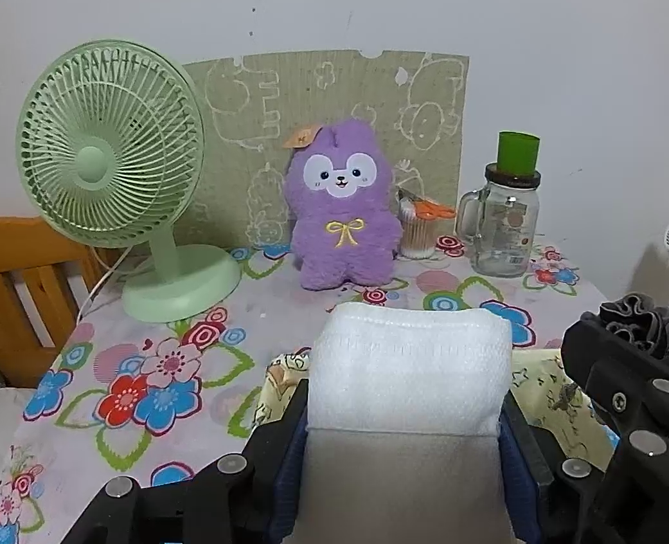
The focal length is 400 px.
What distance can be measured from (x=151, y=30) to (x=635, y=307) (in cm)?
59.8

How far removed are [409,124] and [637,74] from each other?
41.7cm

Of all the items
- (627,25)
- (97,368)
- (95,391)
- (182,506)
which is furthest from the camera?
(627,25)

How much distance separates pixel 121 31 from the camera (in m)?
0.43

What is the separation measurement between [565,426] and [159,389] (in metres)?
0.34

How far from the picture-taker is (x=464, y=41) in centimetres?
45.9

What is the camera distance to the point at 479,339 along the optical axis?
93 mm

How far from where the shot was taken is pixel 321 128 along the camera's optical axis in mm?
498

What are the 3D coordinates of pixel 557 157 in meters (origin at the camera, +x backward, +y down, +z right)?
(-0.542, -0.190, 0.350)

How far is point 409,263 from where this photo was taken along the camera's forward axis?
52.2 cm

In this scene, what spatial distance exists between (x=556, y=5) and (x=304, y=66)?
0.38 metres

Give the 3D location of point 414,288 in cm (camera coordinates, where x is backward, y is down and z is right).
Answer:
(-47.2, 2.0, 9.7)

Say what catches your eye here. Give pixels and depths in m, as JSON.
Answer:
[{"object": "green desk fan", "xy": [114, 173], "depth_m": 0.313}, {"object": "purple plush toy", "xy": [340, 211], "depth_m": 0.456}, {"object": "flowered tablecloth", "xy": [152, 371], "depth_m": 0.366}, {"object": "folded white towel", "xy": [407, 390], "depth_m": 0.090}]

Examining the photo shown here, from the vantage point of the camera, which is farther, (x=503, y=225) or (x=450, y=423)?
(x=503, y=225)

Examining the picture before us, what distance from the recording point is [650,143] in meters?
0.52

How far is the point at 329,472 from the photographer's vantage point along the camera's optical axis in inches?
3.38

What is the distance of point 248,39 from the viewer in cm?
45.5

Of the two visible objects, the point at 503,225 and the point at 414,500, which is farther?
the point at 503,225
